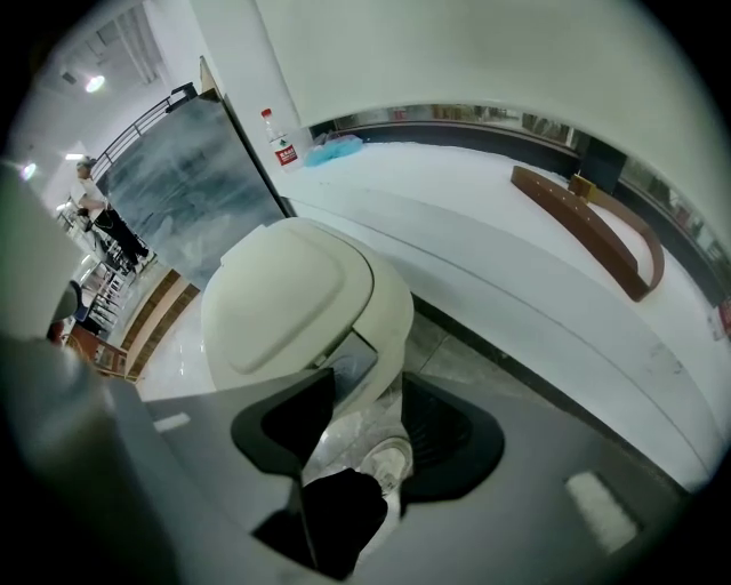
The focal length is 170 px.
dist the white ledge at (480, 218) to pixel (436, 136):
37cm
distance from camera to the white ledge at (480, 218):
18cm
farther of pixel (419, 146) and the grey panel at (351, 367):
Pixel (419, 146)
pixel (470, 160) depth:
28cm
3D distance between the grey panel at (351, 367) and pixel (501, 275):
23cm
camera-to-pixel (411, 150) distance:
37cm
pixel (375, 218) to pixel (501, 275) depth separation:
13cm
